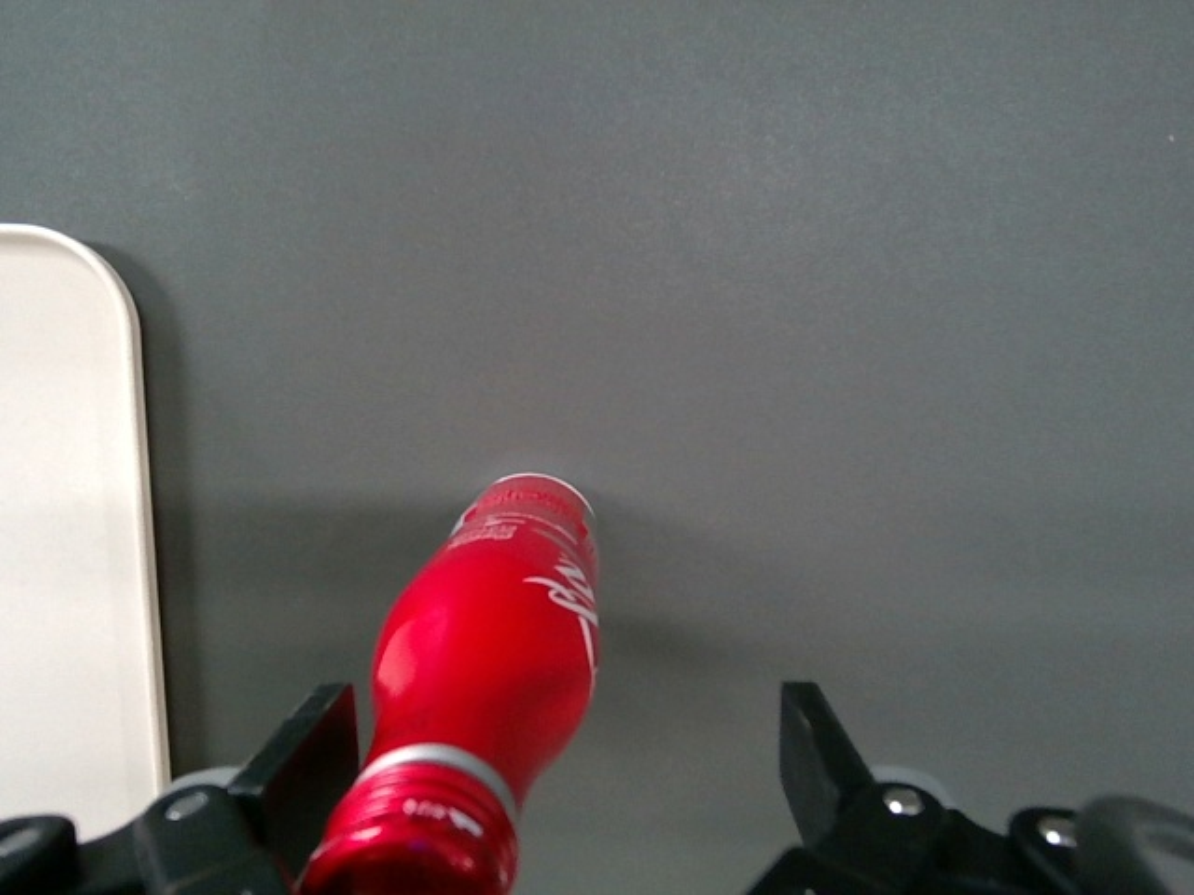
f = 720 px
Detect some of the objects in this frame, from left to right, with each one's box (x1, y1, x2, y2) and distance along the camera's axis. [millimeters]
- white tray: [0, 224, 168, 837]; 279 mm
- red bottle: [302, 474, 597, 895]; 131 mm

